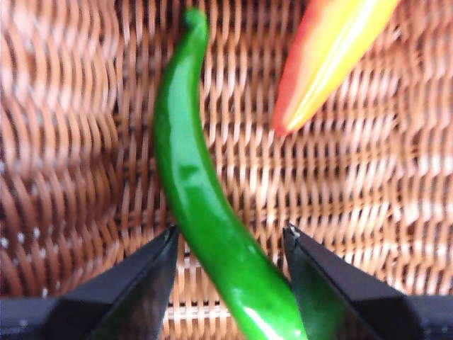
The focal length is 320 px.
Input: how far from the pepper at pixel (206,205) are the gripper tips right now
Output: 2.0 centimeters.
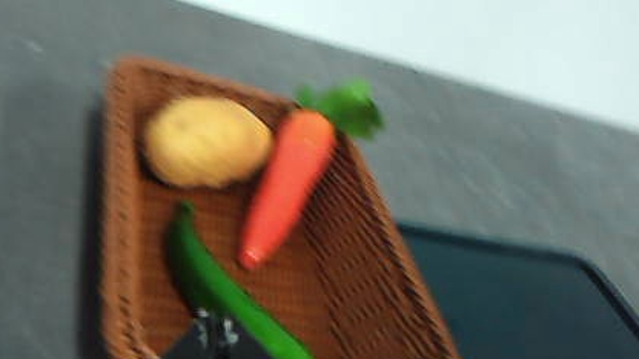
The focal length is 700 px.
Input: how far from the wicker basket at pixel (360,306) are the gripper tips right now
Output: 30.8 centimeters.
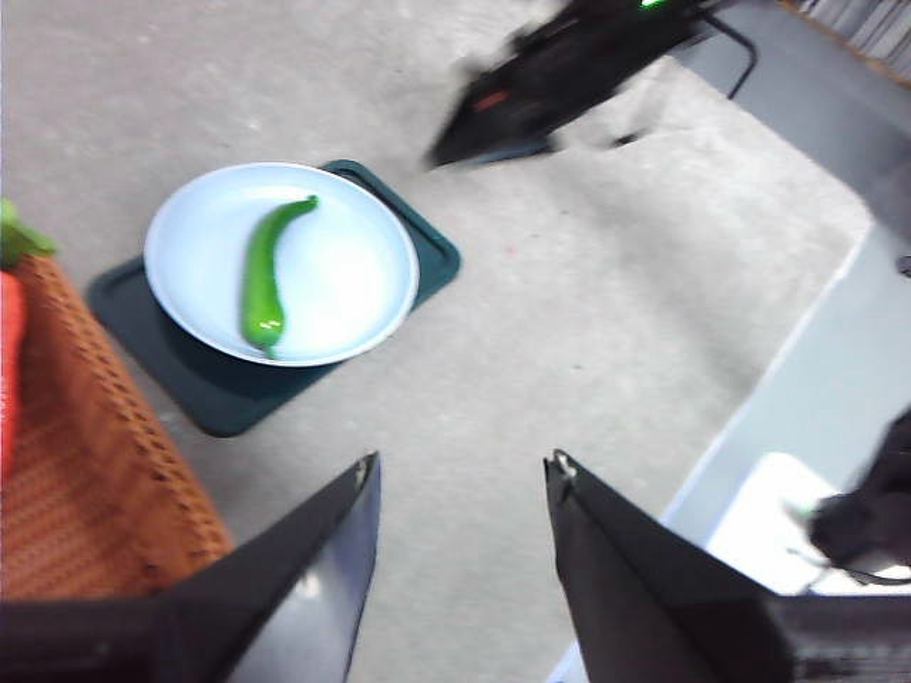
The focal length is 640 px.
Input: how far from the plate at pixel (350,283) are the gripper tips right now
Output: 42.5 centimeters.
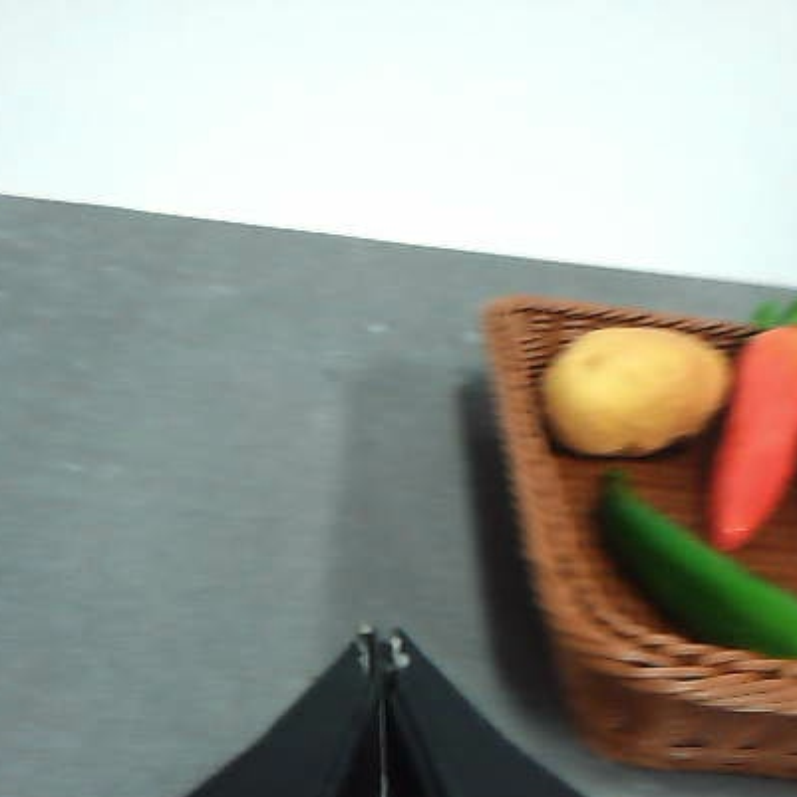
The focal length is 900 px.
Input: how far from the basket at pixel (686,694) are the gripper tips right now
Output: 13.2 centimeters.
